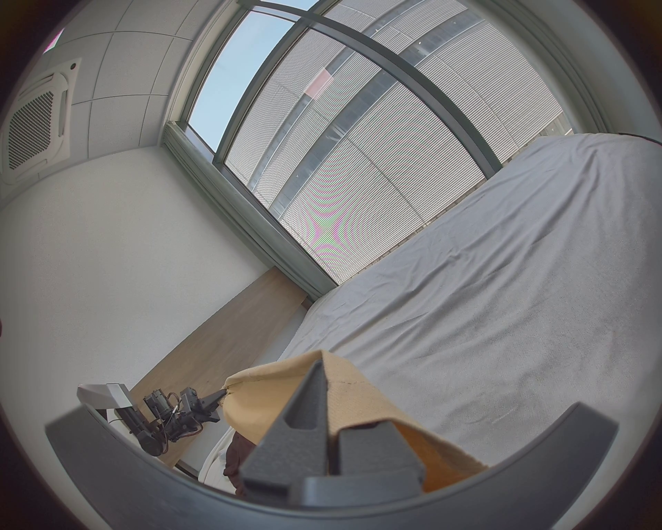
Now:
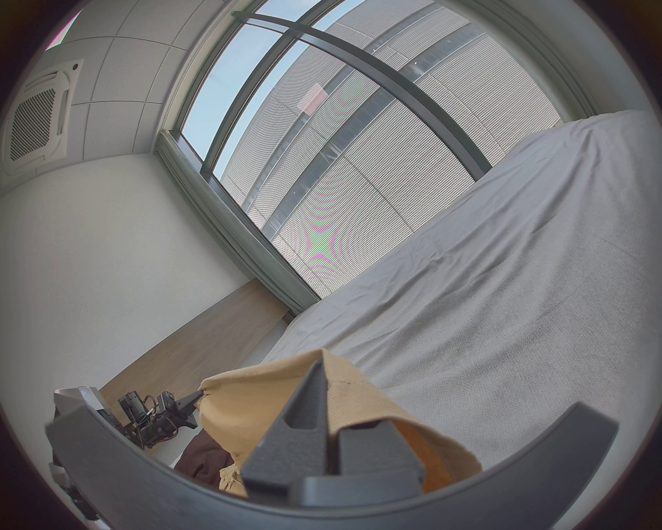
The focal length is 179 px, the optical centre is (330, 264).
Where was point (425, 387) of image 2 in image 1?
[454, 353]
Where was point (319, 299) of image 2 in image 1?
[336, 285]
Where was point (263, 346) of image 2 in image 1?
[286, 330]
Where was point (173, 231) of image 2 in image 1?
[190, 223]
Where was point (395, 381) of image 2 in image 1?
[431, 351]
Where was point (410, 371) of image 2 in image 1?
[442, 343]
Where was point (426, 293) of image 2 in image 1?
[447, 284]
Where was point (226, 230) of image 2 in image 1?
[244, 220]
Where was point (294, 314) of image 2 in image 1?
[313, 300]
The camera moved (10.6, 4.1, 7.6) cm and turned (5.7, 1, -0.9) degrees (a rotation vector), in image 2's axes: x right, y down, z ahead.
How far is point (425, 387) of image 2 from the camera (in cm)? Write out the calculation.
Same point in image 1: (454, 353)
Lens distortion: too large to triangulate
Estimated depth ≈ 18.7 cm
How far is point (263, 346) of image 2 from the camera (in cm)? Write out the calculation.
Same point in image 1: (286, 330)
Lens distortion: too large to triangulate
Estimated depth ≈ 111.8 cm
